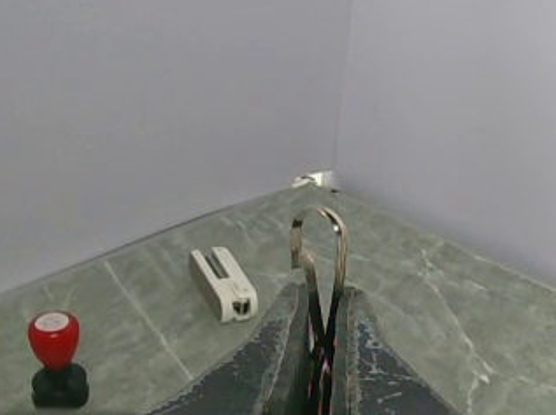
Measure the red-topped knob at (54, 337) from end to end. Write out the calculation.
Real size ≈ 4.4 cm
Edges: (54, 312), (54, 370)
Size in the image = 370 − 312 = 58 px
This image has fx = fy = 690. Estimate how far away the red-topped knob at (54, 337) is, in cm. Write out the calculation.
Depth = focal length × real size ÷ size in the image = 690 × 4.4 ÷ 58 = 52.3 cm
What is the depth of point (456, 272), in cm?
78.3
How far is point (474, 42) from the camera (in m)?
0.807
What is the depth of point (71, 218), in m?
0.702
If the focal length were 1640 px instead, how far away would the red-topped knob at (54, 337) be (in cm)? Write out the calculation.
Depth = focal length × real size ÷ size in the image = 1640 × 4.4 ÷ 58 = 124.4 cm
